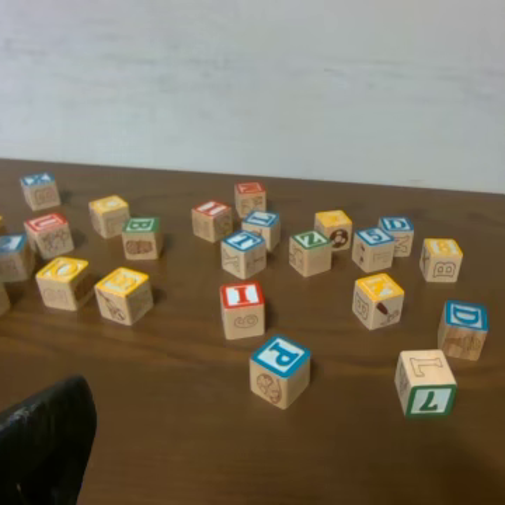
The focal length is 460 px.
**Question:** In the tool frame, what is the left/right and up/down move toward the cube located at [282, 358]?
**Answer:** left by 1.0 in, down by 4.5 in

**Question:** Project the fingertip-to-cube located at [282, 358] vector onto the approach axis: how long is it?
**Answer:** about 6.5 in

